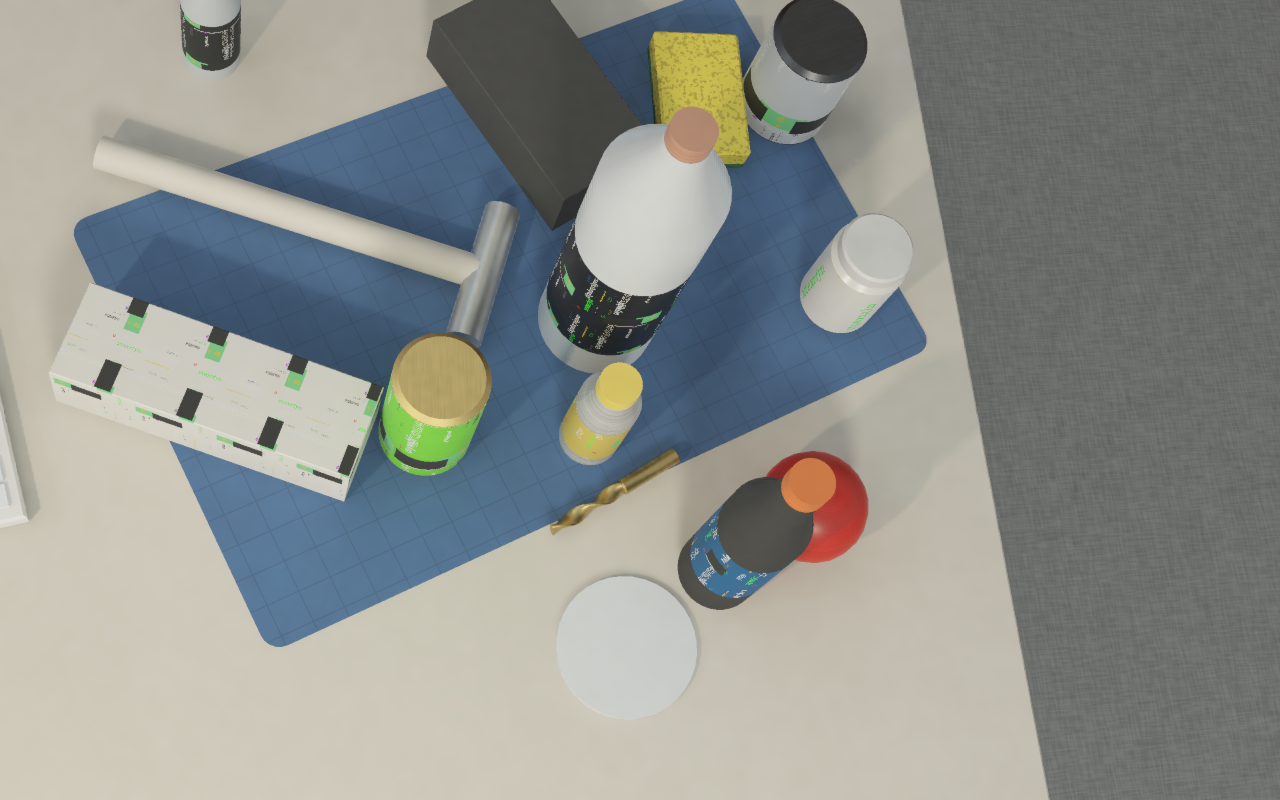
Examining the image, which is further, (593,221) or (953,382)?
(953,382)

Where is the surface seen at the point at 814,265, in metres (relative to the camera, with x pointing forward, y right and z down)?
(1.360, 0.132, -0.102)

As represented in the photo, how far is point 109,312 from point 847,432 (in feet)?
1.791

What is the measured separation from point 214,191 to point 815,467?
0.497 meters

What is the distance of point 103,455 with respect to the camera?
123.9 centimetres

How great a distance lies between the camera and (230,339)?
1222 mm

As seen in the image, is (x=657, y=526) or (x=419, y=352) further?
(x=657, y=526)

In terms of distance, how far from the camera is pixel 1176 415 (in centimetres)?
222.8

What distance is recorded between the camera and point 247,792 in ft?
3.896

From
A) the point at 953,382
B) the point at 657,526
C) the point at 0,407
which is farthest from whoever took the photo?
the point at 953,382

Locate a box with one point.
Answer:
(531, 96)

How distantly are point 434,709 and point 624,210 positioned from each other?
1.232ft

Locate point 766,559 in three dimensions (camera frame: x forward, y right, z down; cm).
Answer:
(116.5, 8.2, 10.4)

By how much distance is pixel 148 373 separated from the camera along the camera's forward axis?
3.944 ft

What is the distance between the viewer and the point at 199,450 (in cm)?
125.2

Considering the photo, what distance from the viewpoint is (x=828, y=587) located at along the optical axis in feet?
4.335

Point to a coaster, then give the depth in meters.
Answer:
[626, 647], 1.270 meters

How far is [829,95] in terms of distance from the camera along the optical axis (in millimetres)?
1358

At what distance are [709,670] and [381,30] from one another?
553mm
